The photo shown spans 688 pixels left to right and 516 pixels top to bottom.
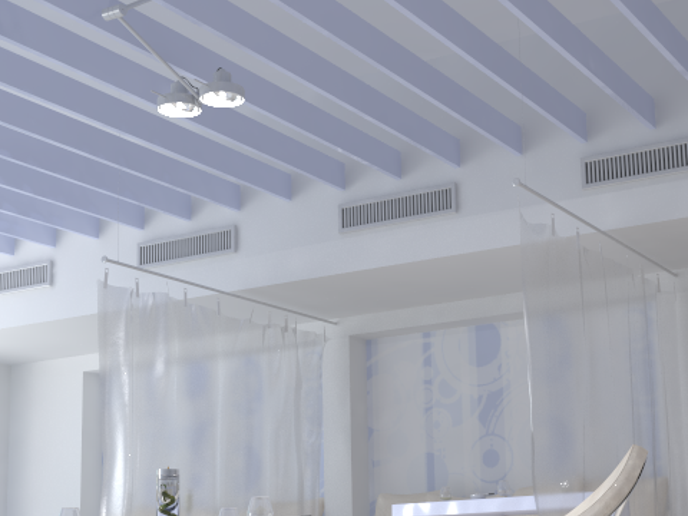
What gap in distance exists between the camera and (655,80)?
6024mm

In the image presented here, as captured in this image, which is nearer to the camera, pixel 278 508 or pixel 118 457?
pixel 118 457

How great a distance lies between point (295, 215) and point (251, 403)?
1068mm

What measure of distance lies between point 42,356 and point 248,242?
8.51ft

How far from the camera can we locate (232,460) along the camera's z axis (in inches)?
273

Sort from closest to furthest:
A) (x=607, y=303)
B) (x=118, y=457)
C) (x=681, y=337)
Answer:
(x=607, y=303) < (x=118, y=457) < (x=681, y=337)

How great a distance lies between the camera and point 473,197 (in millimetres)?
6447

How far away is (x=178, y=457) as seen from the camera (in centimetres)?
653

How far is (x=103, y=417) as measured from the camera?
20.4ft

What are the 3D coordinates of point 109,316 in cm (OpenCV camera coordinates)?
(-113, 29, 629)

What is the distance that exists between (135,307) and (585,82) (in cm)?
250

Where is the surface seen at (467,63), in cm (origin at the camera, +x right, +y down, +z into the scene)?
(65, -100, 662)

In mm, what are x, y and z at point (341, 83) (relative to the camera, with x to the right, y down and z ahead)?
(-4, -758, 5640)

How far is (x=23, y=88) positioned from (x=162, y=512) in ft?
8.66

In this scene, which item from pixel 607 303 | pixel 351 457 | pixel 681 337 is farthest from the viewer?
pixel 351 457

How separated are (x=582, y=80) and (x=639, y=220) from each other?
79 centimetres

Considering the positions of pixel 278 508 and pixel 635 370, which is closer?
pixel 635 370

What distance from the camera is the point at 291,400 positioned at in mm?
7386

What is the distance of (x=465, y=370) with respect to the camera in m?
7.63

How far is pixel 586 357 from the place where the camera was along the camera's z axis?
5.56m

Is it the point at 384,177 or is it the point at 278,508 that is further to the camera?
the point at 278,508

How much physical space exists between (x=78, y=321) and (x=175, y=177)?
1.57 metres

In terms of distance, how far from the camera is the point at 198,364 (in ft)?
22.2
